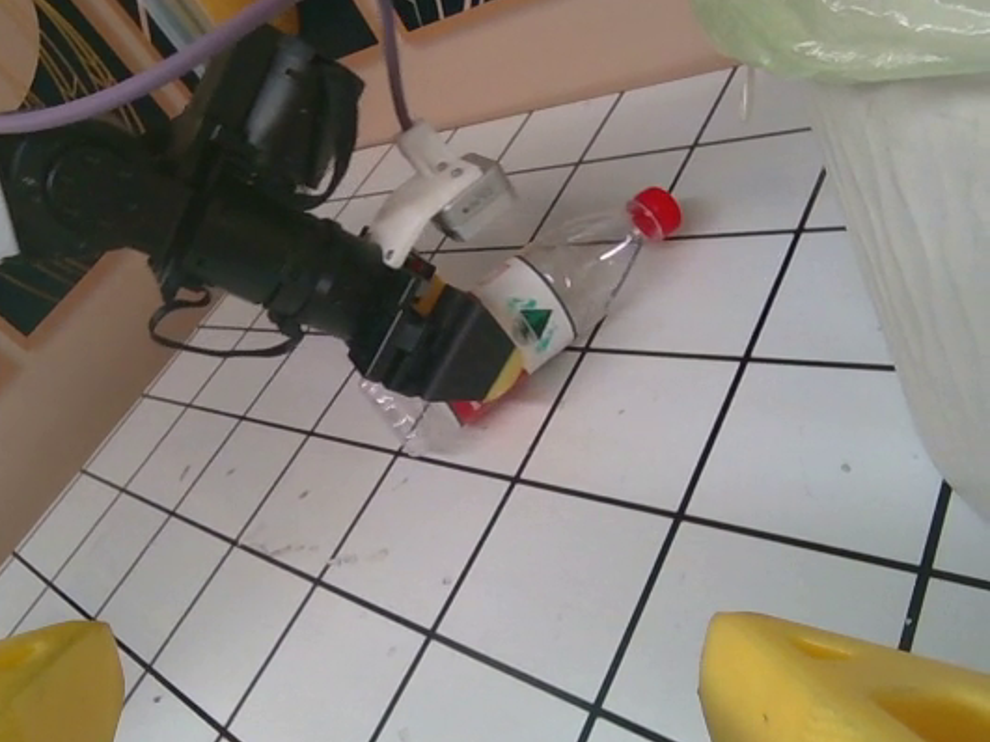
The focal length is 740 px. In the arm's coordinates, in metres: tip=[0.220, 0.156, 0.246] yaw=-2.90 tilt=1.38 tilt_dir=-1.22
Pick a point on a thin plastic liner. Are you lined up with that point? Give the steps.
Thin plastic liner: pixel (826, 4)
Where the gripper would land if lowered vertically: below the image
Offset right in the image: about 0.098 m
Offset up in the image: about 0.107 m
Image right, in the arm's axes = (cos(yaw), sin(yaw)) = (cos(-2.90), sin(-2.90)) = (-0.971, -0.239)
Image up, in the arm's axes = (-sin(yaw), cos(yaw)) = (0.239, -0.971)
Move = offset right * image right + offset up * image up = 0.098 * (-0.971, -0.239) + 0.107 * (0.239, -0.971) = (-0.070, -0.127) m
Target = tip + move = (0.220, 0.156) + (-0.070, -0.127) = (0.150, 0.029) m
Length of the move = sqrt((-0.070)^2 + (-0.127)^2) = 0.145 m
Lined up (within 0.02 m)? 0.145 >= 0.02, so no
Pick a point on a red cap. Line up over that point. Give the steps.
Red cap: pixel (657, 213)
Where the gripper would land if lowered vertically: below the image
Offset right in the image: about 0.074 m
Offset up in the image: about 0.373 m
Image right, in the arm's axes = (cos(yaw), sin(yaw)) = (cos(-2.90), sin(-2.90)) = (-0.971, -0.239)
Image up, in the arm's axes = (-sin(yaw), cos(yaw)) = (0.239, -0.971)
Move = offset right * image right + offset up * image up = 0.074 * (-0.971, -0.239) + 0.373 * (0.239, -0.971) = (0.017, -0.380) m
Target = tip + move = (0.220, 0.156) + (0.017, -0.380) = (0.237, -0.224) m
Length of the move = sqrt(0.017^2 + (-0.380)^2) = 0.380 m
Lined up to begin with (within 0.02 m)? 0.380 >= 0.02, so no
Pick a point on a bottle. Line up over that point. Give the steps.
Bottle: pixel (556, 288)
Where the gripper would land if lowered vertically: below the image
Offset right in the image: about 0.002 m
Offset up in the image: about 0.337 m
Image right, in the arm's axes = (cos(yaw), sin(yaw)) = (cos(-2.90), sin(-2.90)) = (-0.971, -0.239)
Image up, in the arm's axes = (-sin(yaw), cos(yaw)) = (0.239, -0.971)
Move = offset right * image right + offset up * image up = 0.002 * (-0.971, -0.239) + 0.337 * (0.239, -0.971) = (0.079, -0.328) m
Target = tip + move = (0.220, 0.156) + (0.079, -0.328) = (0.299, -0.172) m
Length of the move = sqrt(0.079^2 + (-0.328)^2) = 0.337 m
Lined up to begin with (within 0.02 m)? 0.337 >= 0.02, so no
